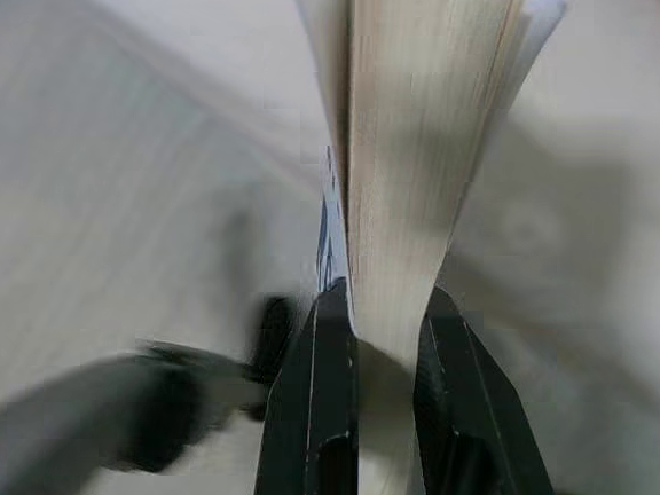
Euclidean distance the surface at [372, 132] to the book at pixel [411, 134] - 0.006 m
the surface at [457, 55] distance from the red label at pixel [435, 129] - no red label in this image
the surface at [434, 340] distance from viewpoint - 0.076 m
